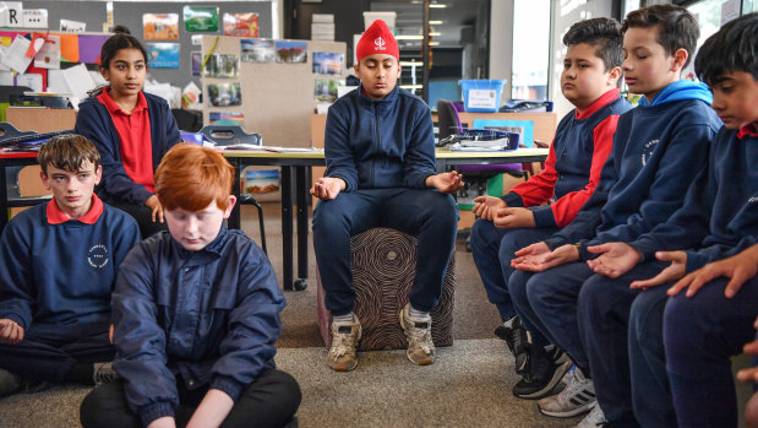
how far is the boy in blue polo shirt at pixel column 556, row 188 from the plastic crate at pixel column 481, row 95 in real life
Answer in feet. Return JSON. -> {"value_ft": 7.0}
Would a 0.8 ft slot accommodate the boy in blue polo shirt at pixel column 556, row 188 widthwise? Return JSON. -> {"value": false}
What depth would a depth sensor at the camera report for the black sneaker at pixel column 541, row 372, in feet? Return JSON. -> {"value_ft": 8.6}
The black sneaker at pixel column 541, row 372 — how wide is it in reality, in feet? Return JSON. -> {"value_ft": 0.4}
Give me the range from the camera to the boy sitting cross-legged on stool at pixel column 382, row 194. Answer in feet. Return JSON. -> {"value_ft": 9.8}
